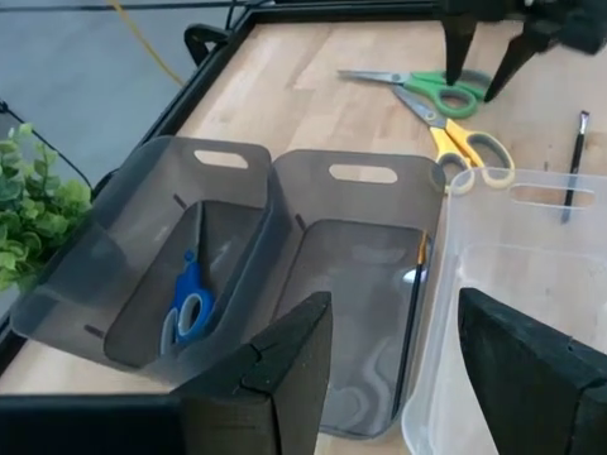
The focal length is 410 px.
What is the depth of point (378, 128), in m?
0.448
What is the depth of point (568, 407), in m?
0.060
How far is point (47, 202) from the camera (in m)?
0.312
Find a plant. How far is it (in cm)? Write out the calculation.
Location: (15, 210)
Edges: (18, 128), (18, 283)
Apparent size = 283 - 128 = 155 px
True size ~ 11.8 cm
Depth = focal length * true size / apparent size = 410 * 11.8 / 155 = 31.2 cm
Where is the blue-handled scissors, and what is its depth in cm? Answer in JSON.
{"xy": [192, 307], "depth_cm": 31.6}
